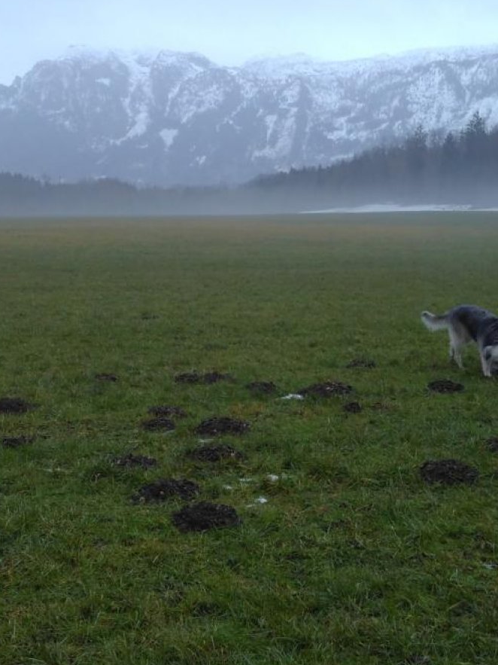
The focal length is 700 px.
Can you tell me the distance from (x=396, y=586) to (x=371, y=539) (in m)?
0.92

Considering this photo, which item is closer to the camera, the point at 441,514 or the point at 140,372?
the point at 441,514

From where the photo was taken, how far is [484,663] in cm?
573

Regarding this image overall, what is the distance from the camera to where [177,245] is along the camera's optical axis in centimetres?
5376

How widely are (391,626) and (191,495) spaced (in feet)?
10.6

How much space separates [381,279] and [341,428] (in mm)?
20707

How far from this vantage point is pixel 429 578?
6.91 meters

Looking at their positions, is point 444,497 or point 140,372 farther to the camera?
point 140,372

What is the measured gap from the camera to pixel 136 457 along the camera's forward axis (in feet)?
32.3

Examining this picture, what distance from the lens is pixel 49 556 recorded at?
7.17m

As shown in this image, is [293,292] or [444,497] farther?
[293,292]

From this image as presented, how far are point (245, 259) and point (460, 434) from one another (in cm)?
3138

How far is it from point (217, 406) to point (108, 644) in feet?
22.7

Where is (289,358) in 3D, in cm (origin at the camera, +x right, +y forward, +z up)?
(91, 1623, -59)

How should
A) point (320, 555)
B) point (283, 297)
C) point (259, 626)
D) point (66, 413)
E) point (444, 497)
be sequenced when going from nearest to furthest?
point (259, 626) < point (320, 555) < point (444, 497) < point (66, 413) < point (283, 297)

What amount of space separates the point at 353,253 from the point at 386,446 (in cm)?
3657

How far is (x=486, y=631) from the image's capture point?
20.2 feet

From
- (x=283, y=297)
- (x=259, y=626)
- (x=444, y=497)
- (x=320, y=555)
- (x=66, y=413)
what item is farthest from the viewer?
(x=283, y=297)

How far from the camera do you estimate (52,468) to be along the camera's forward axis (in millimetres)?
9567

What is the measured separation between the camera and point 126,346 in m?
17.5

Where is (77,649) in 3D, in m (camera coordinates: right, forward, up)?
(-1.38, 5.71, -2.53)

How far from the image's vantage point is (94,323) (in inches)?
811

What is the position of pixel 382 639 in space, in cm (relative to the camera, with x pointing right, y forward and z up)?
(109, 601, -251)
